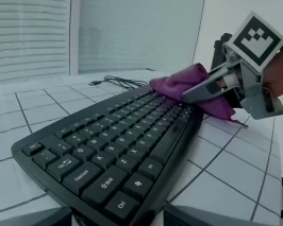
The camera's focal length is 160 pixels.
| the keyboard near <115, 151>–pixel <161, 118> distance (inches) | 4.3 |
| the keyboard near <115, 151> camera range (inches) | 5.7 |
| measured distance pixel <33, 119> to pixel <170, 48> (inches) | 37.6 |
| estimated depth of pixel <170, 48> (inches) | 39.2 |
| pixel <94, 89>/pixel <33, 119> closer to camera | pixel <33, 119> |
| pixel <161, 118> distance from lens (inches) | 9.3 |
